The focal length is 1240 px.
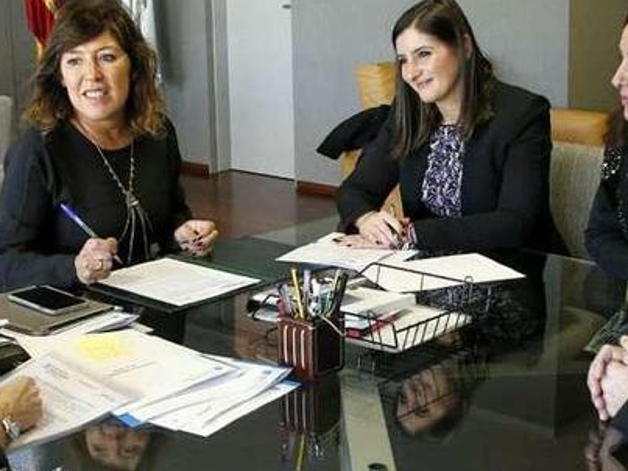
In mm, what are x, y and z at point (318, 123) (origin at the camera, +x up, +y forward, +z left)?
(630, 7026, -27)

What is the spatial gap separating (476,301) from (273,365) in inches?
21.0

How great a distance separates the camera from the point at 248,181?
7.54 m

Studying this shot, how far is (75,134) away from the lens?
2819 mm

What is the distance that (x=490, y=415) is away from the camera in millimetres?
1814

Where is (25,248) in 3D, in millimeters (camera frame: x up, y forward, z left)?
(-29, 2676, 617)

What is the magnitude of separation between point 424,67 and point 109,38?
0.73 metres

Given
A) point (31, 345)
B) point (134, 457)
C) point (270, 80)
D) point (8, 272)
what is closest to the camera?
point (134, 457)

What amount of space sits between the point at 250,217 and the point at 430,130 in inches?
142

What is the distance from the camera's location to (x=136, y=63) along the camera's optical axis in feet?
9.45

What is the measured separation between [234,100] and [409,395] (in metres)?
5.92

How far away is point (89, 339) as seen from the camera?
2119mm

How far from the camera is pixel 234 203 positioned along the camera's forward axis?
273 inches

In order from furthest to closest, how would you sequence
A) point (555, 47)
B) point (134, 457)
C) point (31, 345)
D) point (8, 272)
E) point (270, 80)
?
point (270, 80), point (555, 47), point (8, 272), point (31, 345), point (134, 457)

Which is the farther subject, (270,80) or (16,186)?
(270,80)

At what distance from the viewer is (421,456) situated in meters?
1.68

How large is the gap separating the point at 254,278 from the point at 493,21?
379 centimetres

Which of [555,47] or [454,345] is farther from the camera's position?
[555,47]

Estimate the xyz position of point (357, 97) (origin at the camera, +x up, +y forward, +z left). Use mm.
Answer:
(746, 6720, -237)

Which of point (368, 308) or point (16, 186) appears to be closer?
point (368, 308)

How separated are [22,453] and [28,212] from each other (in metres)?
1.08

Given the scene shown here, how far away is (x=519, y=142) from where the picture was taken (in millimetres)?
2955

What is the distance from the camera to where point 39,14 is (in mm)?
7298
